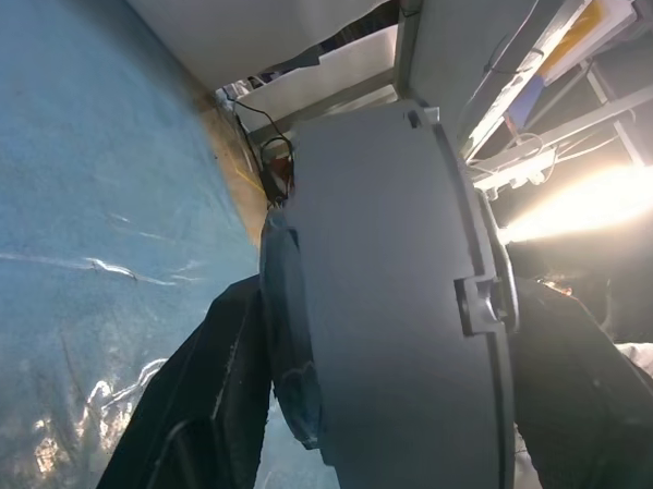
the surface at column 419, row 114 camera depth: 9.2 cm
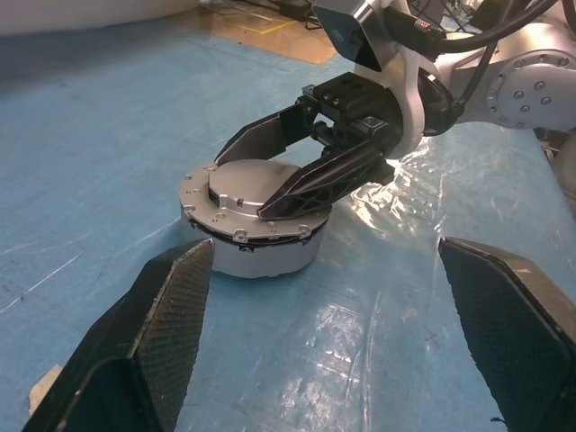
the surface at column 550, row 301 camera depth: 6.5 cm
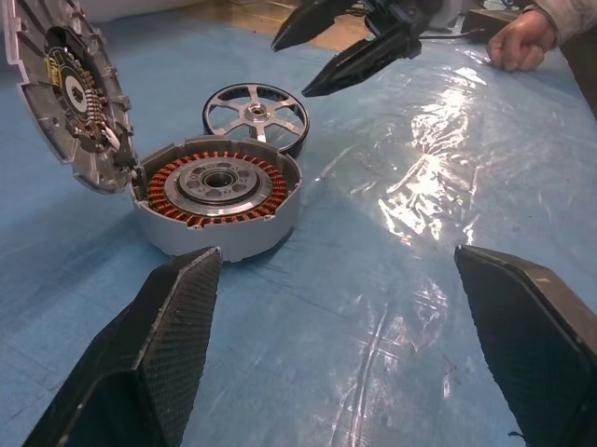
the surface at column 55, row 340 camera depth: 15.1 cm
